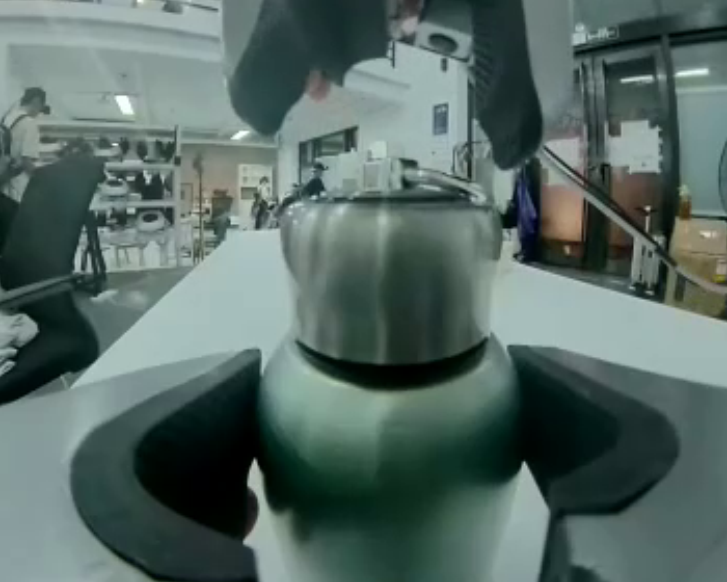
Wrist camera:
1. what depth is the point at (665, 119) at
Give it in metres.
2.13 m
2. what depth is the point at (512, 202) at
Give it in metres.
3.39 m
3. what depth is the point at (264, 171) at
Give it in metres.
4.12 m
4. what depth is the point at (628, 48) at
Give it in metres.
2.09 m
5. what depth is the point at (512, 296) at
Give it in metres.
0.41 m
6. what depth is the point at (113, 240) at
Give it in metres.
2.92 m
